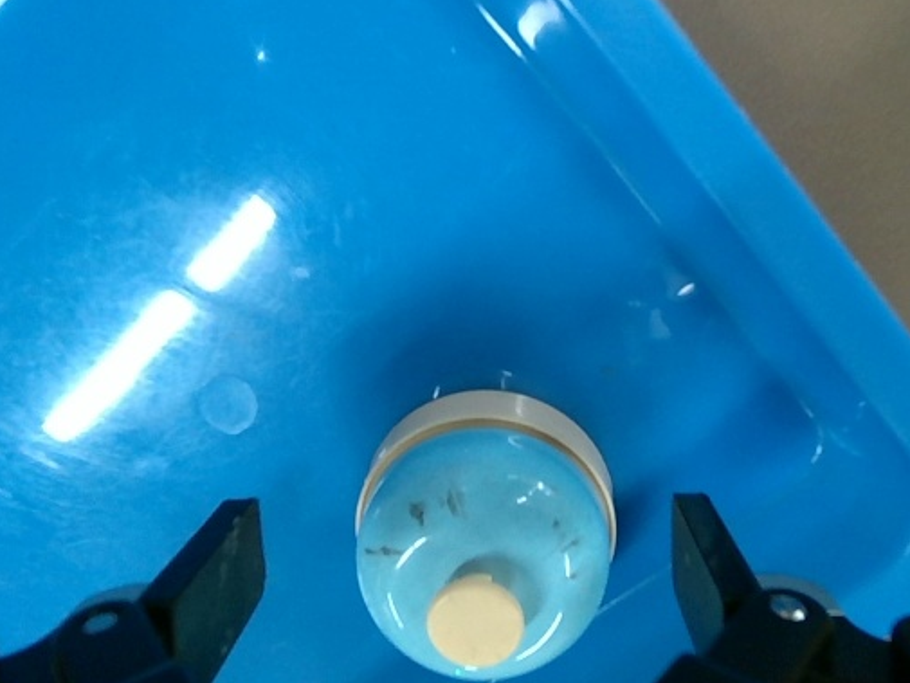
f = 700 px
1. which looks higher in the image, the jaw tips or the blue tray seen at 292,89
the blue tray seen at 292,89
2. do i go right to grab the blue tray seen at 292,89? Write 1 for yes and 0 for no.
0
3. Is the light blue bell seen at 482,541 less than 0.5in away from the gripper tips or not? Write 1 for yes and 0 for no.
0
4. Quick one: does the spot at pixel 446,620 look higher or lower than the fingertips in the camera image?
lower
